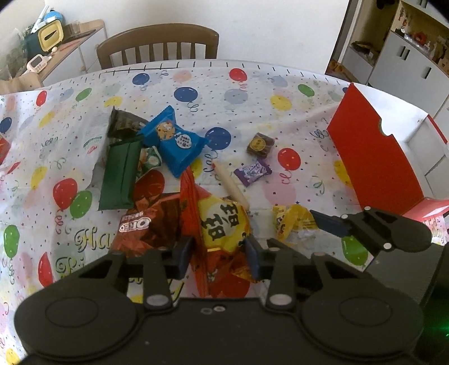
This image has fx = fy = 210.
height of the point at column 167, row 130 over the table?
3.7 cm
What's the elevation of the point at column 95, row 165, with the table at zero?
5.1 cm
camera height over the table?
21.7 cm
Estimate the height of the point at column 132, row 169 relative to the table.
4.2 cm
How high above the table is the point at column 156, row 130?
3.8 cm
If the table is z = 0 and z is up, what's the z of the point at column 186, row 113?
0.0 cm
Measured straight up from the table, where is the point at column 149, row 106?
0.0 cm
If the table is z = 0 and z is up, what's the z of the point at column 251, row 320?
15.4 cm
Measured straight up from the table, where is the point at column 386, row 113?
6.5 cm
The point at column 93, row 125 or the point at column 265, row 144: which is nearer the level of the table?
The point at column 265, row 144
